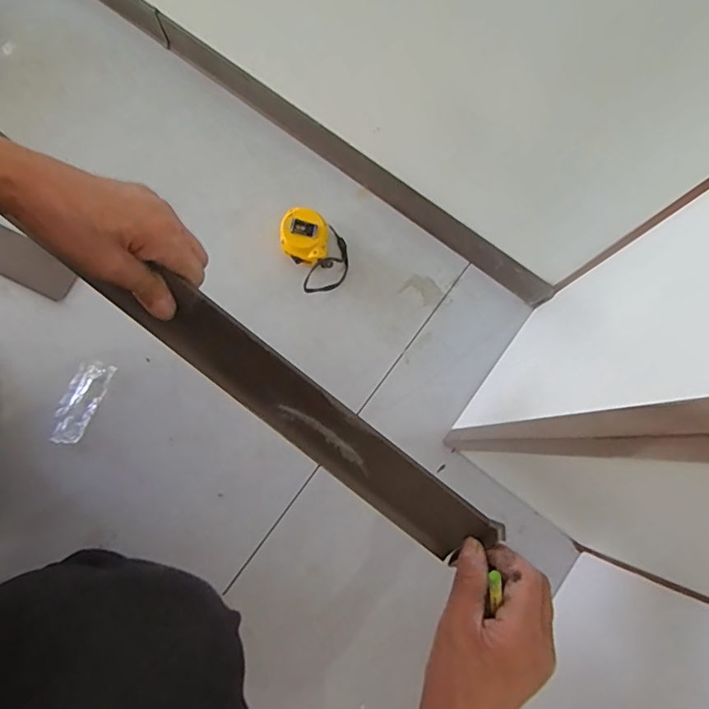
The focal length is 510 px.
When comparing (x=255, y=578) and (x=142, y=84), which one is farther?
(x=142, y=84)

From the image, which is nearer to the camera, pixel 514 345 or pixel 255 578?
pixel 255 578

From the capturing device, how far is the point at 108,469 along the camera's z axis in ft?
1.98

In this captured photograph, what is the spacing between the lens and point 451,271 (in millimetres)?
671

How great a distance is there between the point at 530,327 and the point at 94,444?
1.829 ft

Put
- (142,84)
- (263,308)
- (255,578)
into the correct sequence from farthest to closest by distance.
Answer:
(142,84) > (263,308) > (255,578)

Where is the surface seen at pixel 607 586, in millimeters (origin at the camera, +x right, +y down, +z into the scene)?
(265, 242, 529)

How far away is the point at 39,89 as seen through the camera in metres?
0.71

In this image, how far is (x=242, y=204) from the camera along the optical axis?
0.67 m

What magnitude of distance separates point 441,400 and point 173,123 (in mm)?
529

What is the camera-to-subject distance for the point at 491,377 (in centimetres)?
64.4

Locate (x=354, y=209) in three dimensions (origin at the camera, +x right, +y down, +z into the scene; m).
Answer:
(-0.001, -0.196, 0.682)

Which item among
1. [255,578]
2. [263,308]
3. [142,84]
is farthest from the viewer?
[142,84]

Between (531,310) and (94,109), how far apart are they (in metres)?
0.67

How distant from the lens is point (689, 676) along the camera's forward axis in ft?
1.27

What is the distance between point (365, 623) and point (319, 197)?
1.753 ft

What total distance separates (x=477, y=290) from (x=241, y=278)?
30.7cm

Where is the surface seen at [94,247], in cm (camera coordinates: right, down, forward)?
(-16.3, -6.7, 31.8)

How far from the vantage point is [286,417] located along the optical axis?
0.39 meters

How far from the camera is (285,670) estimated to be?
573 millimetres

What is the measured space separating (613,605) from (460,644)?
0.862 feet

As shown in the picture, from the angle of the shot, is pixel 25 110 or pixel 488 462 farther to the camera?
pixel 25 110

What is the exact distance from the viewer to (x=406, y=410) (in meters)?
0.64
